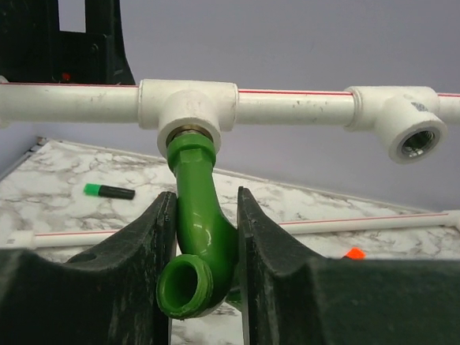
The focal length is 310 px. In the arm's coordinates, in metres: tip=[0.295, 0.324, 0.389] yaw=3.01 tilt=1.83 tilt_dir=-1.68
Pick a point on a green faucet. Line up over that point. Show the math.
Green faucet: at (196, 281)
Going straight down, the gripper lands at: (206, 198)
Error right in the image: about -0.002 m
Error up in the image: about -0.047 m
Image right, in the arm's axes = (cos(yaw), sin(yaw)) = (cos(3.01), sin(3.01)) = (-0.991, 0.131)
Image up, in the arm's axes = (-sin(yaw), cos(yaw)) = (-0.131, -0.991)
Move = error right * image right + error up * image up = -0.002 * (-0.991, 0.131) + (-0.047) * (-0.131, -0.991) = (0.008, 0.046) m
Target = tip + move = (0.295, 0.324) + (0.008, 0.046) = (0.303, 0.370) m
Distance to move = sqrt(0.008^2 + 0.046^2) = 0.047 m
Lined up already (within 0.02 m)? 0.047 >= 0.02, so no
